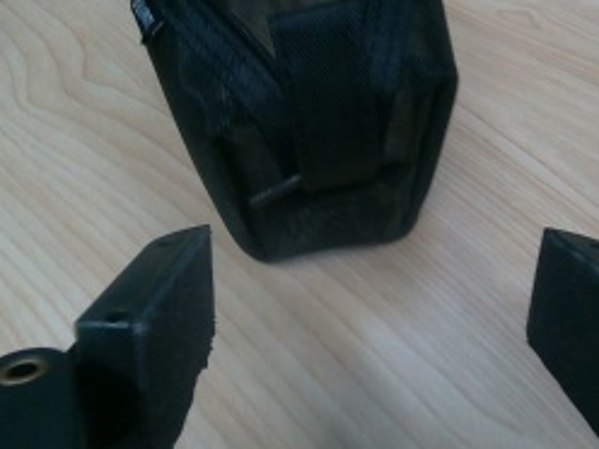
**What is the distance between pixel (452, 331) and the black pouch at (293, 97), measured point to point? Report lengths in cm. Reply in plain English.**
Taking depth into account, pixel (452, 331) and the black pouch at (293, 97) are 8.1 centimetres apart.

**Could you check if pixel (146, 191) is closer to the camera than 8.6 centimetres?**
nope

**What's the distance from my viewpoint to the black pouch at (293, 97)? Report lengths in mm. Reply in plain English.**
The camera sees the black pouch at (293, 97) at a depth of 116 millimetres.

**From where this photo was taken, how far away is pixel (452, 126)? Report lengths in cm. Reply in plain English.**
The camera sees pixel (452, 126) at a depth of 19.9 centimetres.

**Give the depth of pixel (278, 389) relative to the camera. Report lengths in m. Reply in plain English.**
From the lens, pixel (278, 389) is about 0.143 metres away.

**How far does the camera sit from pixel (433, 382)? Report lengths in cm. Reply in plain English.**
From where the picture was taken, pixel (433, 382) is about 14.0 centimetres away.

